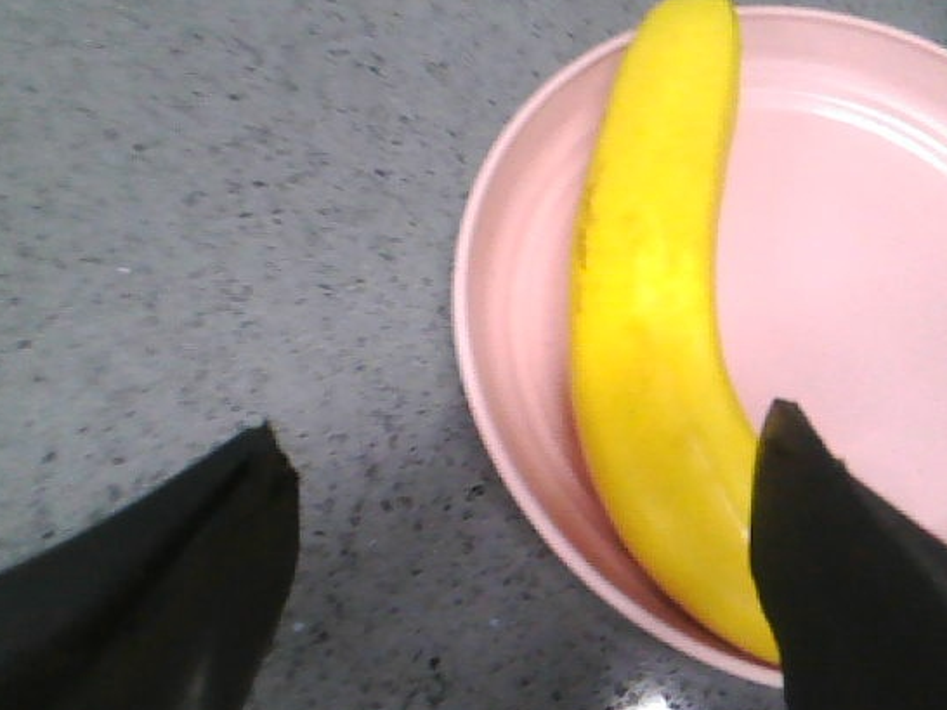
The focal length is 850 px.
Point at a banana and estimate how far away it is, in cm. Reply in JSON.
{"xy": [658, 325], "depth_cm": 20.6}
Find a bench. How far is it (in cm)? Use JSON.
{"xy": [217, 186], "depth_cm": 26.0}
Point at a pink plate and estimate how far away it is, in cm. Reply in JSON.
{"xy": [894, 256], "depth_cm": 26.3}
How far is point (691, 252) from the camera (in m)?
0.21
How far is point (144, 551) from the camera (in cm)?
8.0
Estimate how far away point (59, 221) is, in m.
0.25
